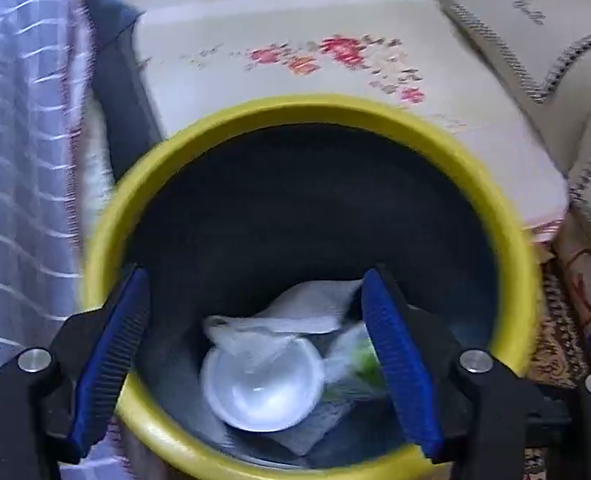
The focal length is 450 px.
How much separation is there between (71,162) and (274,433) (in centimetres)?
27.9

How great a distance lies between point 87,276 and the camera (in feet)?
0.685

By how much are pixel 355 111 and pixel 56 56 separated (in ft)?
0.752

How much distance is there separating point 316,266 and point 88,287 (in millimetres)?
229

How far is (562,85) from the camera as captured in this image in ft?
2.363

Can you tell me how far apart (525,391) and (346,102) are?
229 millimetres

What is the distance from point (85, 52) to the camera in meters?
0.306

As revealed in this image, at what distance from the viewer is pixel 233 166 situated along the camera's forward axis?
28.6 centimetres

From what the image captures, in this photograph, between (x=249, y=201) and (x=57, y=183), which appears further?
(x=249, y=201)

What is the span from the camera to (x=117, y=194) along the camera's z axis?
0.777ft

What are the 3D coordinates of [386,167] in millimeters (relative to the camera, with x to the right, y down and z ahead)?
(60, -46, 286)

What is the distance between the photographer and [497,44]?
35.43 inches

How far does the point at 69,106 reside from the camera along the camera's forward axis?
0.933 ft

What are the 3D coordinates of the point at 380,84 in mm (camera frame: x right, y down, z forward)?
(206, -361, 999)

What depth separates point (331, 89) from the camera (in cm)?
99.1

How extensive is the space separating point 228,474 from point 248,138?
0.647 ft

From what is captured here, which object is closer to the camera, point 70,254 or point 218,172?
point 70,254

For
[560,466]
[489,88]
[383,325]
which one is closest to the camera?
[560,466]

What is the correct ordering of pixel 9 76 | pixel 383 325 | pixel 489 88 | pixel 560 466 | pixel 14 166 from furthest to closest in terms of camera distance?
pixel 489 88 > pixel 9 76 > pixel 14 166 > pixel 383 325 > pixel 560 466

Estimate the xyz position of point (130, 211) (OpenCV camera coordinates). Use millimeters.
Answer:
(-92, -14, 239)

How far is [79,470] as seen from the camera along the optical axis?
16.2 cm

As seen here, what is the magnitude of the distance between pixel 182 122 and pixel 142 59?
1.054ft

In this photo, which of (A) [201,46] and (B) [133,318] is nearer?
(B) [133,318]
